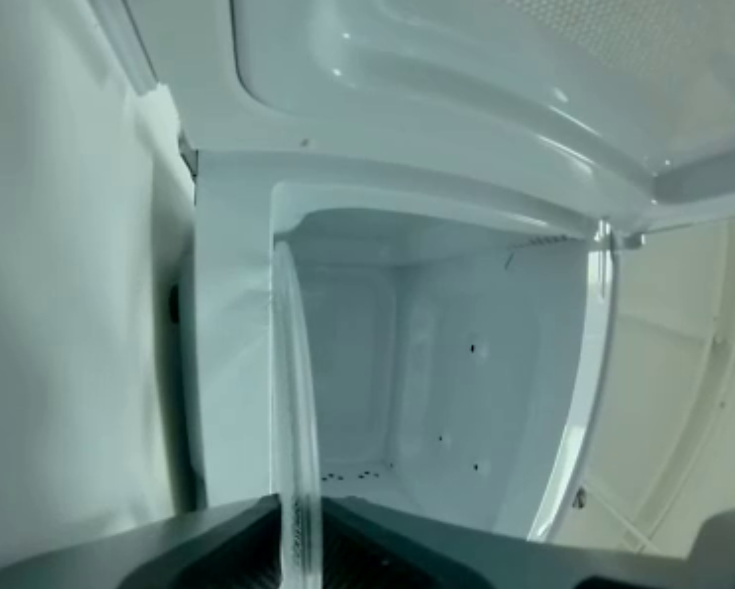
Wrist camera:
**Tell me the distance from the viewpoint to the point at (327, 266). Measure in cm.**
36.8 centimetres

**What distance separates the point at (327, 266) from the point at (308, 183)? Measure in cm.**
26.2 centimetres

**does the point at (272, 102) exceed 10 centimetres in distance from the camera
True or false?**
False

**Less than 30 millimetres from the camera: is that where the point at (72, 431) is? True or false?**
False

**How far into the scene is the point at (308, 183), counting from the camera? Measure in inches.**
4.2 inches

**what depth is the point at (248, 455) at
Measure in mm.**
95 millimetres

